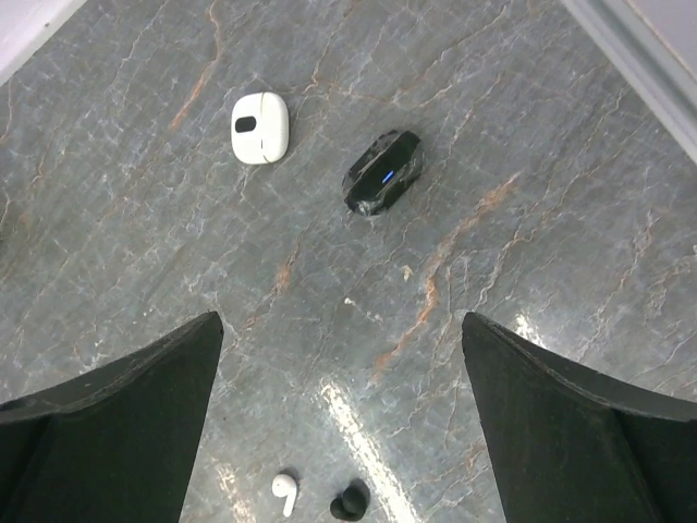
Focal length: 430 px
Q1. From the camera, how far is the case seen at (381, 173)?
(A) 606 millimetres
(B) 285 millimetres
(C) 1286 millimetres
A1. (B)

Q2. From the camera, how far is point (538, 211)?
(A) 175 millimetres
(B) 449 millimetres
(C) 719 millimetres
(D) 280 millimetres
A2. (D)

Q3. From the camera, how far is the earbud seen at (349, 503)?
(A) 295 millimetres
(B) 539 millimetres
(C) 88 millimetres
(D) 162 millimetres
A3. (A)

